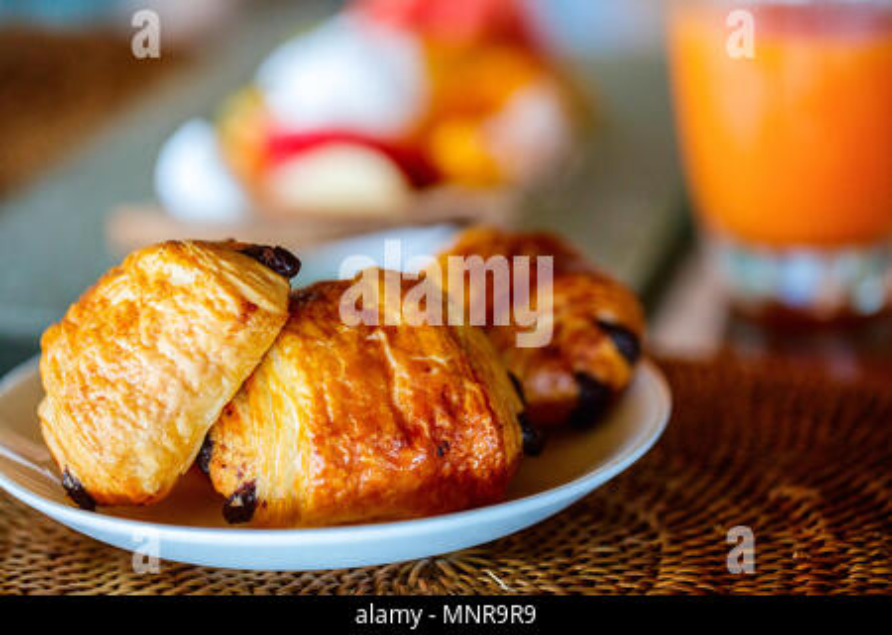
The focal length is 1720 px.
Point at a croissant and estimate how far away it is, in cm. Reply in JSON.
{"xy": [365, 417], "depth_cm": 41.0}
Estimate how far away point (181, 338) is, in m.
0.40
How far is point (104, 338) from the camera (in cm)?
40.9
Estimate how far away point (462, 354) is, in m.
0.42
